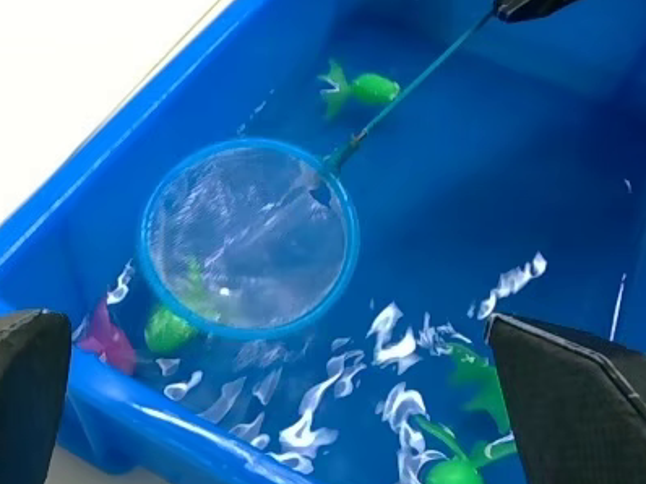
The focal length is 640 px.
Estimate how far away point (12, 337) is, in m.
0.079
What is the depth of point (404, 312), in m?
0.247
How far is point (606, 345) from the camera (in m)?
0.075
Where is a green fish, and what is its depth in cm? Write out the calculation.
Position in the image: (372, 90)
Opposite edges: (322, 91), (382, 76)
Size in the image = √((382 − 322)² + (91 − 76)²) = 62 px
Real size ≈ 3.0 cm
Depth = focal length × real size / size in the image = 640 × 3.0 / 62 = 31.0 cm
